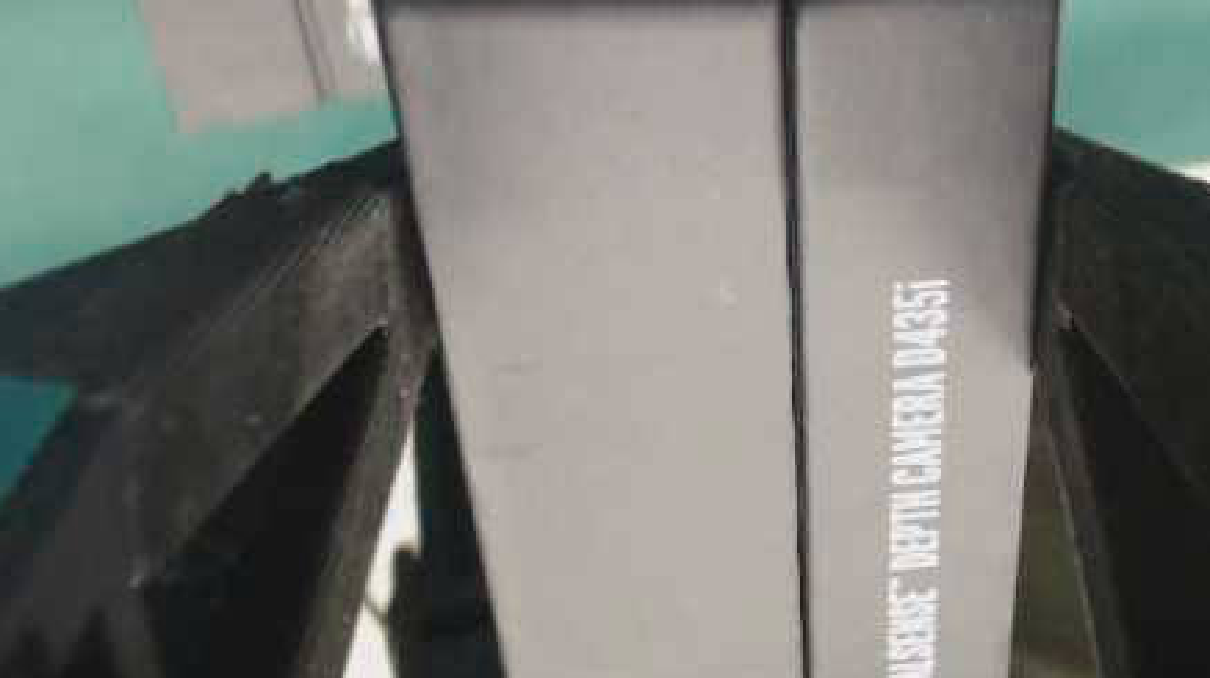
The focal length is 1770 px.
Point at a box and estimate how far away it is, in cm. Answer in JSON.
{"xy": [715, 136], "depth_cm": 14.4}
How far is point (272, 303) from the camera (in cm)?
12.8
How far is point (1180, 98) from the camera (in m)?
0.548
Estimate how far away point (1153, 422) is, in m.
0.131
